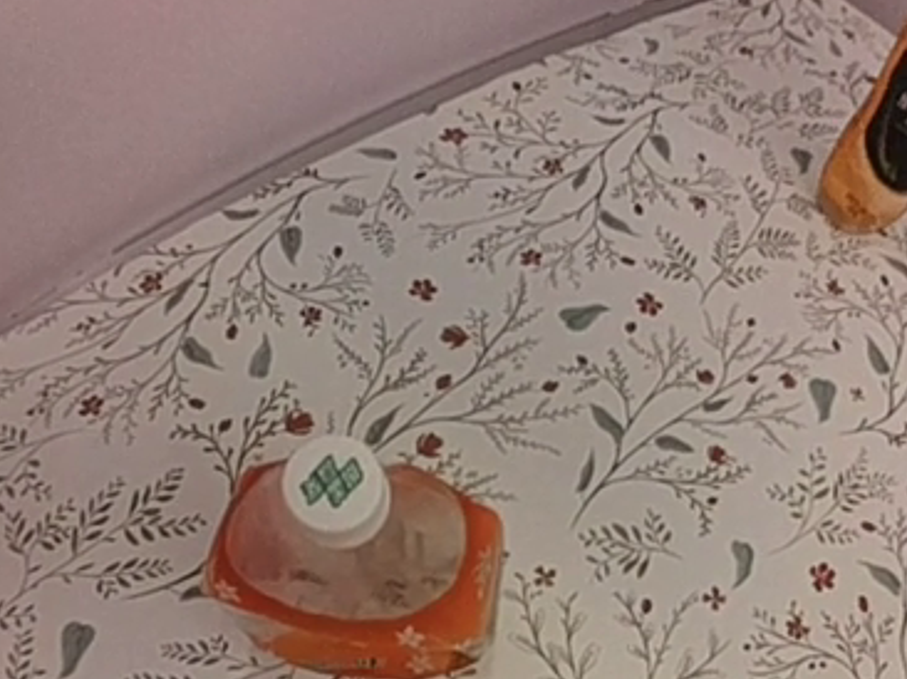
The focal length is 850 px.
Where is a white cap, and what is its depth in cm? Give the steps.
Position in the image: (335, 481)
Opposite edges: (311, 441), (361, 543)
Size in the image = √((361 - 311)² + (543 - 441)²) = 114 px
Actual size ≈ 3.2 cm
Depth = focal length × actual size / size in the image = 850 × 3.2 / 114 = 23.9 cm
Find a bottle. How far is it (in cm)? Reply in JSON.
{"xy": [358, 563], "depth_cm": 25.6}
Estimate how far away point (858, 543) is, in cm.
46.4
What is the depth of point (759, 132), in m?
0.620
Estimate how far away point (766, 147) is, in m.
0.612
